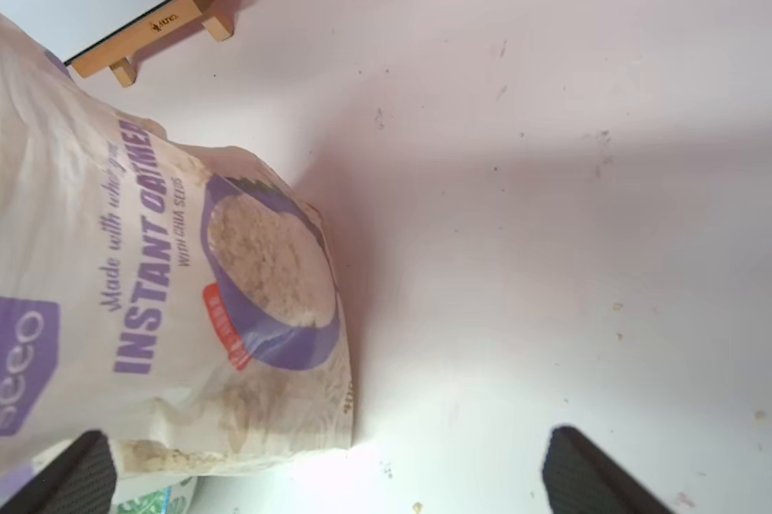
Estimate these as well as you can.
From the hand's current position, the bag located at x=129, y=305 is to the left.
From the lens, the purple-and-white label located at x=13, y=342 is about 116 mm away.
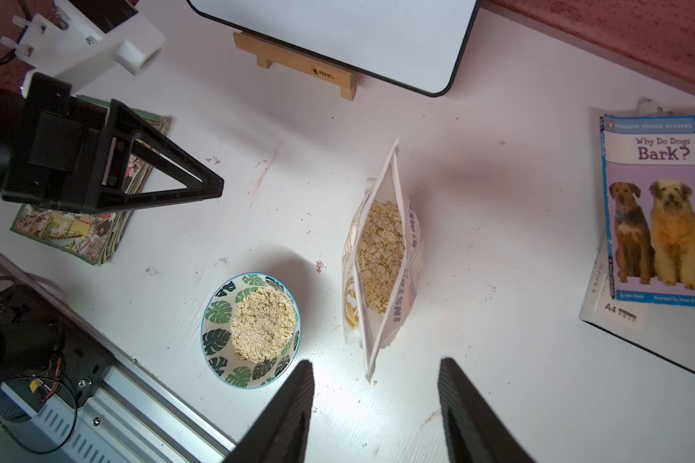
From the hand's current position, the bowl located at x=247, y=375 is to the left.
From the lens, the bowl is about 315 mm away.
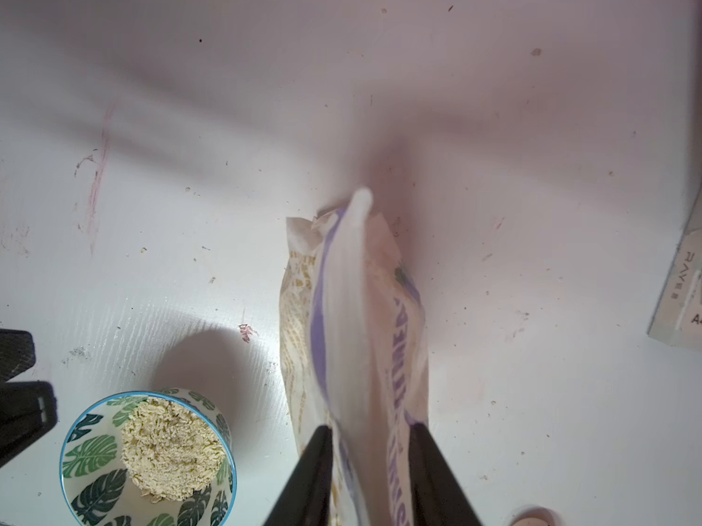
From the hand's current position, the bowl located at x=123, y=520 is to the left.
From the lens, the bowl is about 239 mm away.
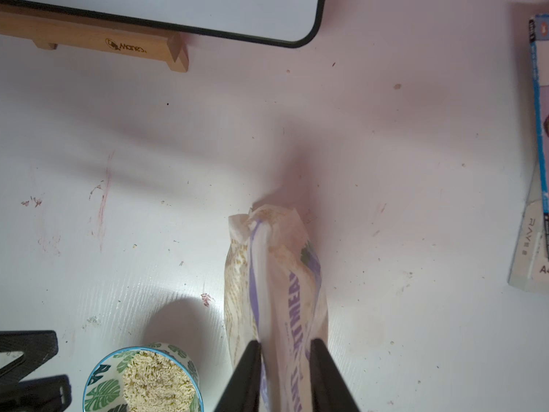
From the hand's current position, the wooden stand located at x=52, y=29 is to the left.
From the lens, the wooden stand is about 227 mm away.
